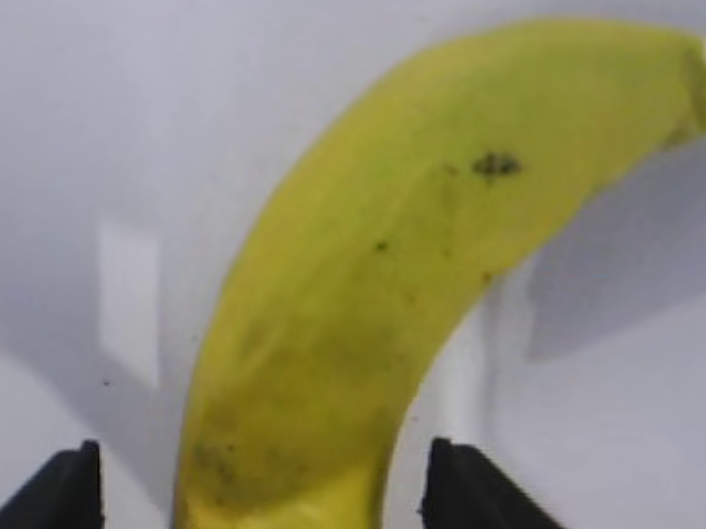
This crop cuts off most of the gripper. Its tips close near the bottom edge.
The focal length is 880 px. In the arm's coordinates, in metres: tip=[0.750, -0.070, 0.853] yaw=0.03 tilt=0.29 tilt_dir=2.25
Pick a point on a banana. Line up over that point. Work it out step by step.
Banana: pixel (371, 282)
Spot straight below the gripper: (257, 507)
Gap right in the image ≈ 0.015 m
Gap up in the image ≈ 0.032 m
Image right, in the arm's axes = (cos(yaw), sin(yaw)) = (cos(0.03), sin(0.03)) = (1.000, 0.030)
Image up, in the arm's axes = (-sin(yaw), cos(yaw)) = (-0.030, 1.000)
Move = gap right * image right + gap up * image up = 0.015 * (1.000, 0.030) + 0.032 * (-0.030, 1.000) = (0.014, 0.032) m
Target = tip + move = (0.750, -0.070) + (0.014, 0.032) = (0.764, -0.038) m
Distance to move = sqrt(0.014^2 + 0.032^2) = 0.035 m
Already lined up (within 0.02 m)? 0.035 >= 0.02, so no
